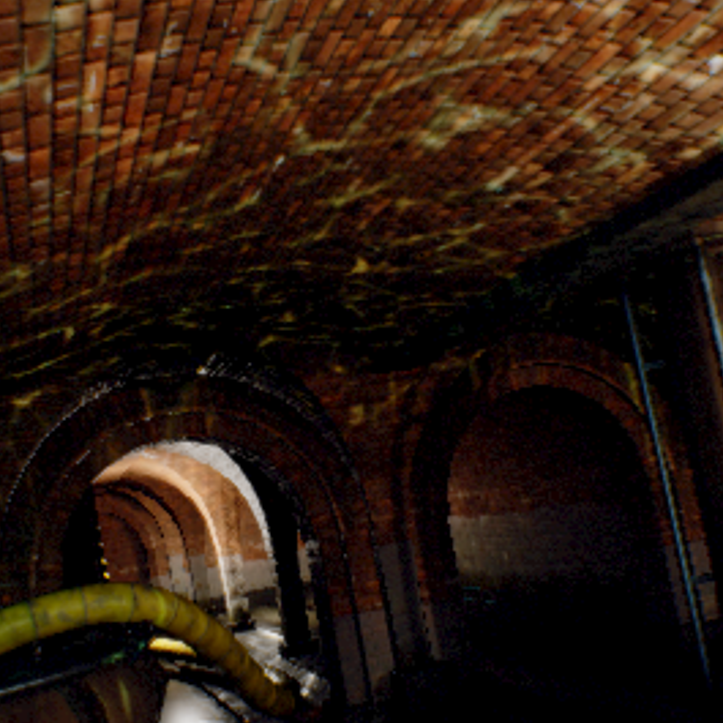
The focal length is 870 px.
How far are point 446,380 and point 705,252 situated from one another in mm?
3517

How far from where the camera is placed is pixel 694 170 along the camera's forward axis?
213 inches

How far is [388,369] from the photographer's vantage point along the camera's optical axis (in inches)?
403

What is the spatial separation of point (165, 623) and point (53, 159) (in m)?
6.04

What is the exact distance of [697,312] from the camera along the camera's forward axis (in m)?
8.50

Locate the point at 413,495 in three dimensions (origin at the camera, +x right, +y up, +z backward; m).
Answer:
(0.62, -1.76, -11.26)

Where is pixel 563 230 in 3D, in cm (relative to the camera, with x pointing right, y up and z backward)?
(138, 89, -636)

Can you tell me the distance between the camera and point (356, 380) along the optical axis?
10359mm

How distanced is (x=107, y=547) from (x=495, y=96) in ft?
90.5

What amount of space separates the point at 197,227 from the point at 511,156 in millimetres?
1984

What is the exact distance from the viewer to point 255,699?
1016 centimetres

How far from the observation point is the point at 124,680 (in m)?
6.91

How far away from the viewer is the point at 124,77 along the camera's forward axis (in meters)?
3.51

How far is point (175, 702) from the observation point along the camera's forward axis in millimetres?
15384

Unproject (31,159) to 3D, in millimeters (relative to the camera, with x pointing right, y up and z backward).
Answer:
(-1488, 888, -3851)

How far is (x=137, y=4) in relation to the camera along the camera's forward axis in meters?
3.07
